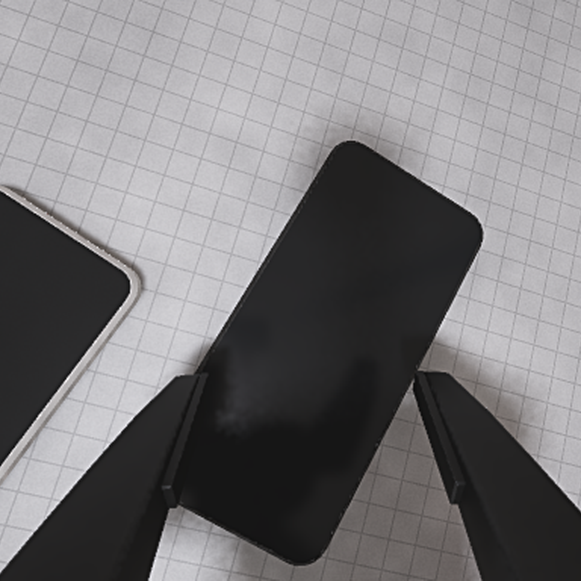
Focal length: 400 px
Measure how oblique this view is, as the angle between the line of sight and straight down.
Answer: 8 degrees
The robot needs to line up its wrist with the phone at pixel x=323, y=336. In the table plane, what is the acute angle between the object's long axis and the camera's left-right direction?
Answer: 60 degrees
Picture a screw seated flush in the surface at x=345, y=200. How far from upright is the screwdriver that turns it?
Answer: 0 degrees
